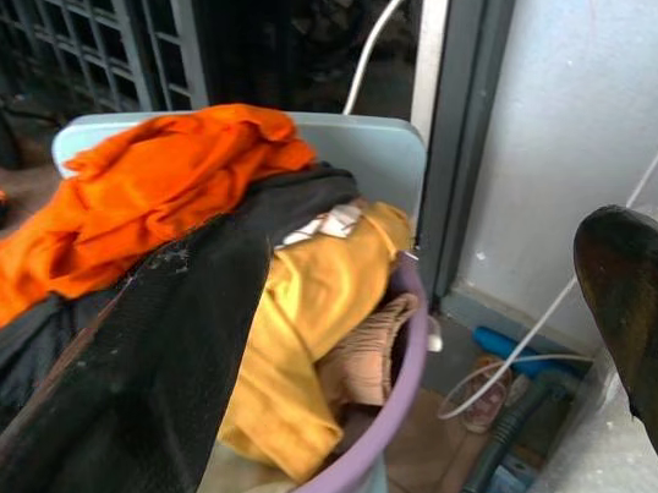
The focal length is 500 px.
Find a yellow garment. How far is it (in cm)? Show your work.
Pixel: (327, 280)
Opposite edges: (266, 461), (346, 237)
Size in pixels = sqrt((346 - 266)^2 + (461 - 237)^2) = 238 px
Physical size: about 15.0 cm
Distance from the camera = focal length * physical size / size in pixels = 500 * 15.0 / 238 = 31.5 cm
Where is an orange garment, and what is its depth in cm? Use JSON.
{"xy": [159, 179], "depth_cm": 31.2}
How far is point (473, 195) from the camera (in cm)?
95.3
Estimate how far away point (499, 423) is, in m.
0.933
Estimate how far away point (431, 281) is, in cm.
107.3
